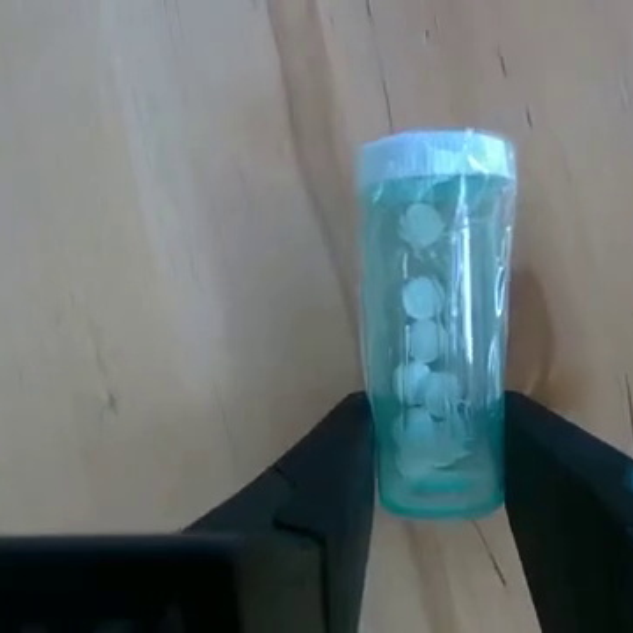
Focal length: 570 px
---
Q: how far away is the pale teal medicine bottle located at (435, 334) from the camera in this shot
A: About 9 centimetres.
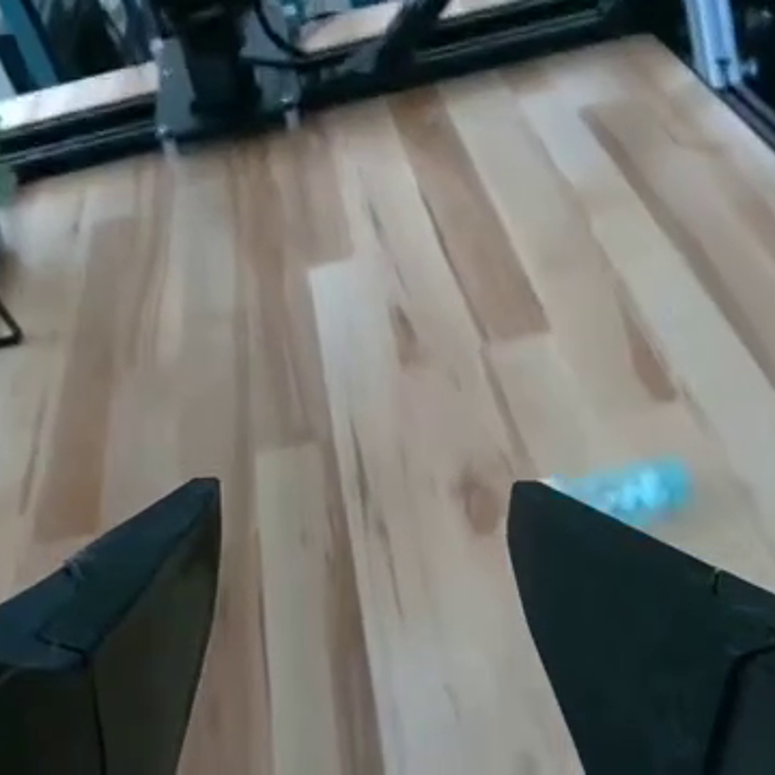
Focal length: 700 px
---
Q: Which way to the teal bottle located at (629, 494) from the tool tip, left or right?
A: Right.
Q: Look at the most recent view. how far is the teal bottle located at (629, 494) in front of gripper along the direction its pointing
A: About 18 centimetres.
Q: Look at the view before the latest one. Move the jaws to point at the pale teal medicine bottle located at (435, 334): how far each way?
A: Left: 0 centimetres; up: 2 centimetres.
